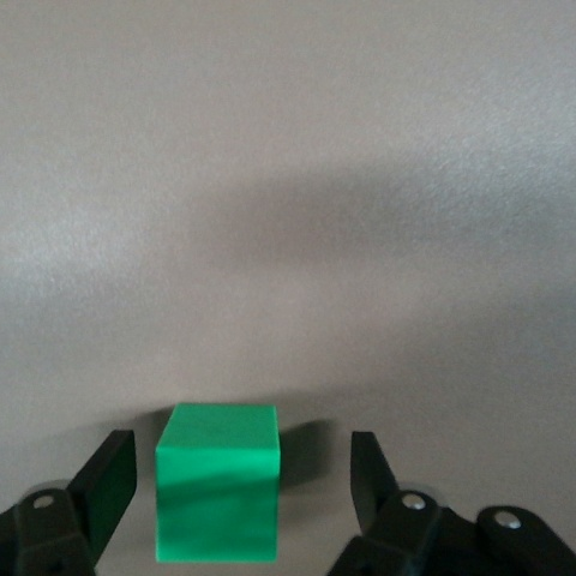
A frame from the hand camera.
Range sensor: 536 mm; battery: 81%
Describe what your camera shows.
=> A green cube sits on a plain grey surface between the two black fingers of the gripper.
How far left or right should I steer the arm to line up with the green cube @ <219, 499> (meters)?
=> 0.005 metres to the left
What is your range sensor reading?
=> The range sensor reads 536 mm.
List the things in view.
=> Green cube, black gripper fingers, grey surface.
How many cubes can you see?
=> There is one cube.
